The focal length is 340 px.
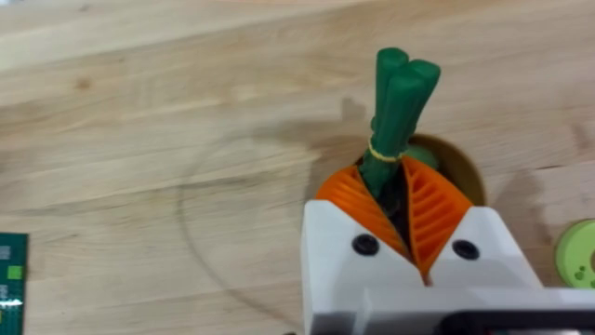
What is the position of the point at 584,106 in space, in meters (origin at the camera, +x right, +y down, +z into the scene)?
(0.320, -0.071, 0.374)

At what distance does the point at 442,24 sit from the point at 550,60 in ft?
0.413

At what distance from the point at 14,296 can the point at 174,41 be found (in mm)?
367

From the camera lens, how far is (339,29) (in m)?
0.401

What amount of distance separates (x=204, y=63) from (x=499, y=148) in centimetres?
35.7

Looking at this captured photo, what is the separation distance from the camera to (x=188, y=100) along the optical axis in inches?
16.13

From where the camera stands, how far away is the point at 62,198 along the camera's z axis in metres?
0.415

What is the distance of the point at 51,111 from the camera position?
42.4cm

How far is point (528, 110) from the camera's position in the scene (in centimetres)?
37.8

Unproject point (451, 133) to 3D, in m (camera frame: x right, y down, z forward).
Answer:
(0.177, -0.042, 0.383)

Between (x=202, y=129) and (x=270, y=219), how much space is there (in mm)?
134

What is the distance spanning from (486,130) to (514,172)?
0.056 metres

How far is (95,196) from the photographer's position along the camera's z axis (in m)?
0.412

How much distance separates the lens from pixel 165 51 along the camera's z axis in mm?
417

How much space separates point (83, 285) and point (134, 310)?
0.070 m

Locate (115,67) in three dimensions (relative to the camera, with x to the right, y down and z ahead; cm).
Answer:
(-22.3, -12.8, 42.1)

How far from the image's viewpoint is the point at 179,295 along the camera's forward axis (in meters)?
0.401

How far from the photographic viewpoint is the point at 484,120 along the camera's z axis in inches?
15.02
